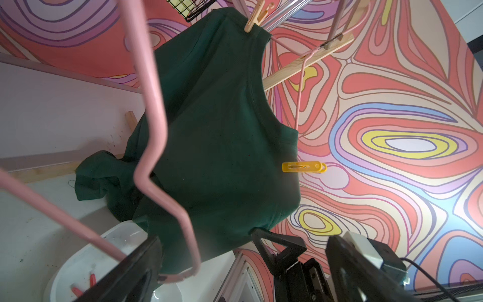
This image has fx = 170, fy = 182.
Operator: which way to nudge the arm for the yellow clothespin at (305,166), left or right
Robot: Right
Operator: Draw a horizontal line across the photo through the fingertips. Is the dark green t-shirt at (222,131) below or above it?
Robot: Above
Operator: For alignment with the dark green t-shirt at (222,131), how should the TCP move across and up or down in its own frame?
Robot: Left: 3.7 centimeters / down: 2.4 centimeters
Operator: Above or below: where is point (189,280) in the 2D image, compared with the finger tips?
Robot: Below
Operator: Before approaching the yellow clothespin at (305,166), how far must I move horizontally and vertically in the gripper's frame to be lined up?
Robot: Right: 8.1 centimeters / down: 3.1 centimeters
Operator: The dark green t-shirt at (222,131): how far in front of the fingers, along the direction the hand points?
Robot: 22.4 centimeters
